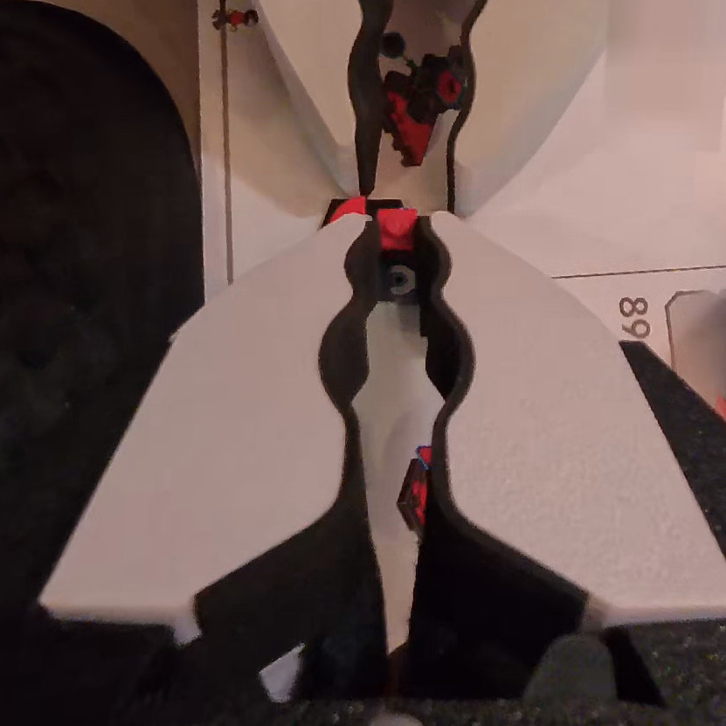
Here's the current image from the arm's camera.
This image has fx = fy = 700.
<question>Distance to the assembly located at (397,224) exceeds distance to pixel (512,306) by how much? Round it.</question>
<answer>approx. 4 cm</answer>
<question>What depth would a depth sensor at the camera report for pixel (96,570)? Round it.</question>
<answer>approx. 7 cm</answer>
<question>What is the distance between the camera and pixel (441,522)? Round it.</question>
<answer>approx. 7 cm</answer>
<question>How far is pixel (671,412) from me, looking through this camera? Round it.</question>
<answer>approx. 8 cm</answer>
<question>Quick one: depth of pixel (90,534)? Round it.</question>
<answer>approx. 7 cm</answer>
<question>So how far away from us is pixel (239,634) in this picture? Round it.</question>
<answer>approx. 7 cm</answer>
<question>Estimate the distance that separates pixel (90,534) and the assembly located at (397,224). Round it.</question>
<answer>approx. 9 cm</answer>
